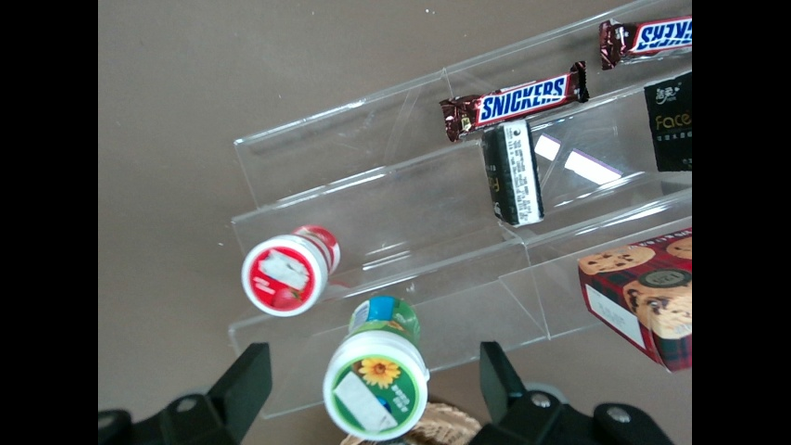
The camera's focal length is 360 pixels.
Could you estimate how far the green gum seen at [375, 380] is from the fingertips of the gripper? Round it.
approx. 4 cm

